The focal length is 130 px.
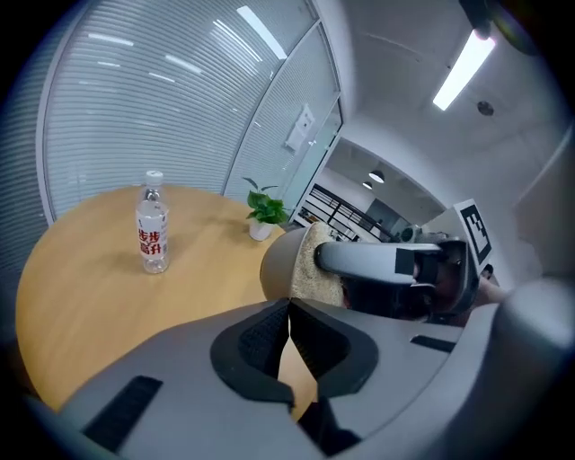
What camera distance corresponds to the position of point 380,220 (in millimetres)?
3654

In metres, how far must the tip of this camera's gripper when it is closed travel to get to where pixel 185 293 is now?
0.29

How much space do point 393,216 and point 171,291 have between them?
4718 millimetres

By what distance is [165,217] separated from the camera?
20.6 centimetres

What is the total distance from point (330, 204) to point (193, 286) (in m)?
3.23

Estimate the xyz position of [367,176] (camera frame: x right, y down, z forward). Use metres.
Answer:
(2.264, -1.559, 3.398)

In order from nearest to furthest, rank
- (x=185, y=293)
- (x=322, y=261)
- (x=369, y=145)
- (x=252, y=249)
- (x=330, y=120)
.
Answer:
(x=322, y=261) → (x=185, y=293) → (x=252, y=249) → (x=330, y=120) → (x=369, y=145)

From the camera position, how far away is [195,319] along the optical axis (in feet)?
0.71

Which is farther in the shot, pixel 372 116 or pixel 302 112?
pixel 372 116

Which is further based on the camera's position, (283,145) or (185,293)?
(283,145)

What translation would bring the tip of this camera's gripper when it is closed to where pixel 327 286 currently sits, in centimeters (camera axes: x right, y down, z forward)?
(2.7, -0.4, 0.3)

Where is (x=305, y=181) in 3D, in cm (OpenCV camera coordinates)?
(35.5, -97.6, 253.4)

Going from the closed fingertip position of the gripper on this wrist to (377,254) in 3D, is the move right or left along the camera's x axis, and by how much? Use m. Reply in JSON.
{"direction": "right", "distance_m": 0.058}

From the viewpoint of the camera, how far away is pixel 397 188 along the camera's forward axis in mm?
3070

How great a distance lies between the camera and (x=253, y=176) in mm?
1223

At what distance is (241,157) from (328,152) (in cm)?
220.0

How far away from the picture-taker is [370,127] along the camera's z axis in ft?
6.79

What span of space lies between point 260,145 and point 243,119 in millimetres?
302

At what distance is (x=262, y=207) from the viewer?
51.1 cm

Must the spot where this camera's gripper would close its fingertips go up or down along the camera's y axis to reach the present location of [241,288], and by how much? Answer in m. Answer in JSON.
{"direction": "down", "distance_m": 0.101}

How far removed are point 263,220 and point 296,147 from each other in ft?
4.59

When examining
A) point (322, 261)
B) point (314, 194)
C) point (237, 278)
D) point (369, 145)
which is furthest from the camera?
point (314, 194)

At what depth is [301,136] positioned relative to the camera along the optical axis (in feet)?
4.64

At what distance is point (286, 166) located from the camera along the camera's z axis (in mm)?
1588

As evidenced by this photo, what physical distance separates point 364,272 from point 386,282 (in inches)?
0.72

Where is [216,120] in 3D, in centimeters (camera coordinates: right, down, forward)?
(-42.5, -65.6, 61.7)

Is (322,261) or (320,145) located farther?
(320,145)
